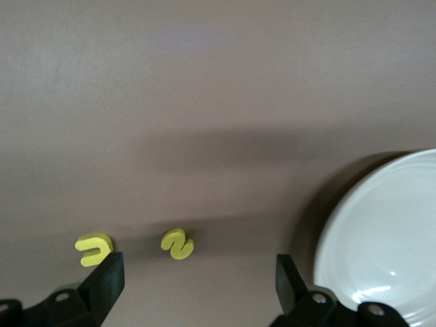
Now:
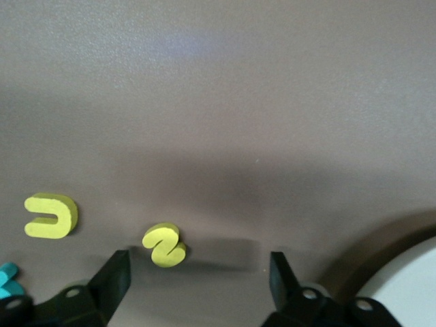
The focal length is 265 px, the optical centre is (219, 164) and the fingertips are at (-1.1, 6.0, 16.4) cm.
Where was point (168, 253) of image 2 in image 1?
[181, 248]
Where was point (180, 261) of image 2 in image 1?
[191, 252]
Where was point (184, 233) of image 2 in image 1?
[189, 231]
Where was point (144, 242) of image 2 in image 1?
[163, 246]
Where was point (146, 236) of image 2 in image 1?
[163, 242]
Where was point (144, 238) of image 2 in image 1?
[162, 243]
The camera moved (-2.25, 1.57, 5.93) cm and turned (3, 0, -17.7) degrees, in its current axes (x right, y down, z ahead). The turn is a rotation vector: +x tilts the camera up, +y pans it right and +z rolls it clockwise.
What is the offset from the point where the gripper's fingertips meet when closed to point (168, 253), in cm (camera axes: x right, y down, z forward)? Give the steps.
In image 1: (181, 248)
Lens distortion: small
Without the rotation = (181, 248) rotated by (-3, 0, 17.7) degrees = (154, 247)
Parallax in x = 154 - 168 = -14 px
Pixels from centre = 154 - 219 = -65 px
Depth = (focal length × move right - pixels from centre × move ahead) / parallax = (265 × (-2.25) - (-65) × 5.93) / (-14) = (-596.25 - (-385.45)) / (-14) = -210.8 / (-14) = 15.1 cm
Right of the camera = (x - centre x) × depth / focal length = (168 - 219) × 15.1 / 265 = -2.9 cm
Down from the camera = (y - centre y) × depth / focal length = (253 - 164) × 15.1 / 265 = 5.1 cm
Offset = (right, down, depth) - fingertips = (-2.9, 5.1, 15.1) - (-1.1, 6.0, 16.4) = (-1.8, -0.9, -1.3) cm
Between the fingers? maybe
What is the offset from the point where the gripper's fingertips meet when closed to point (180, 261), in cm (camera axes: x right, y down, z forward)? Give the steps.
In image 1: (191, 252)
Lens distortion: small
Without the rotation = (191, 252) rotated by (-3, 0, 17.7) degrees = (162, 254)
Parallax in x = 162 - 180 = -18 px
Pixels from centre = 162 - 219 = -57 px
Depth = (focal length × move right - pixels from centre × move ahead) / parallax = (265 × (-2.25) - (-57) × 5.93) / (-18) = (-596.25 - (-338.01)) / (-18) = -258.24 / (-18) = 14.3 cm
Right of the camera = (x - centre x) × depth / focal length = (180 - 219) × 14.3 / 265 = -2.1 cm
Down from the camera = (y - centre y) × depth / focal length = (261 - 164) × 14.3 / 265 = 5.2 cm
Offset = (right, down, depth) - fingertips = (-2.1, 5.2, 14.3) - (-1.1, 6.0, 16.4) = (-1.0, -0.8, -2.1) cm
Between the fingers? yes
